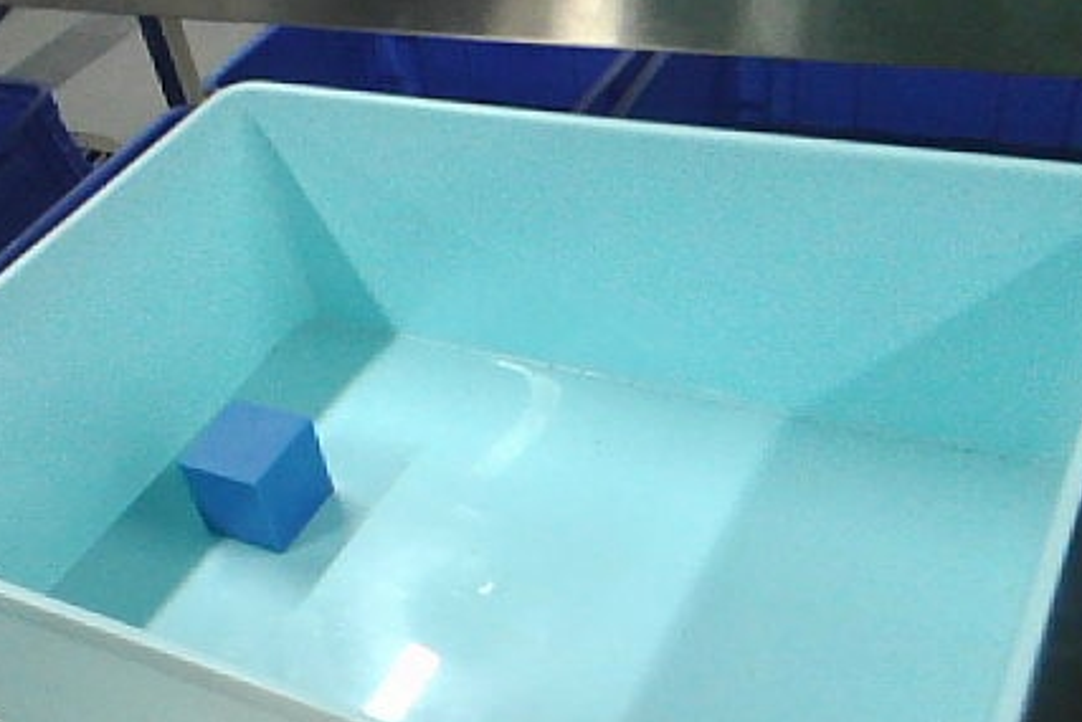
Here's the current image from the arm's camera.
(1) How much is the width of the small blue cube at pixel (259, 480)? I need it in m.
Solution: 0.05
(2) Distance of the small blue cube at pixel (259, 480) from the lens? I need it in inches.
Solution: 16
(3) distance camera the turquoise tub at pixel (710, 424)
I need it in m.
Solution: 0.44
